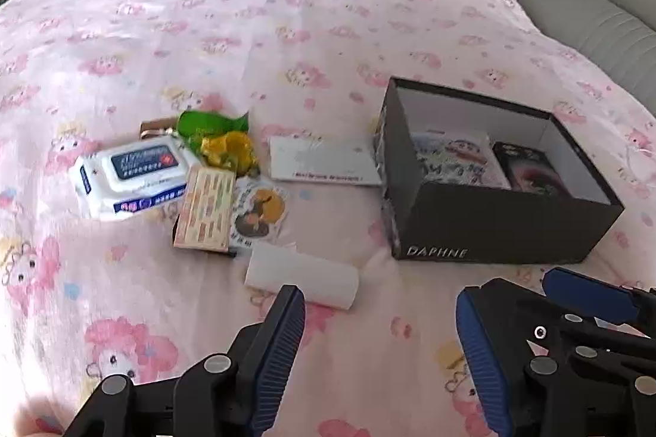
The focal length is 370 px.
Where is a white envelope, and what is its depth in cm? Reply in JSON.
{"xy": [323, 161], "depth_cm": 46.2}
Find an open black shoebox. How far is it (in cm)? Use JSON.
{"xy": [499, 223], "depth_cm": 39.0}
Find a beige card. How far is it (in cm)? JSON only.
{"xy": [207, 209], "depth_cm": 34.3}
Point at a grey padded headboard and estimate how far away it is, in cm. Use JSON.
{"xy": [647, 52], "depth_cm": 75.4}
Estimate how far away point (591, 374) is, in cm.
7.7
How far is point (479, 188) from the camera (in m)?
0.352
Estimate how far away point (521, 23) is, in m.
1.109
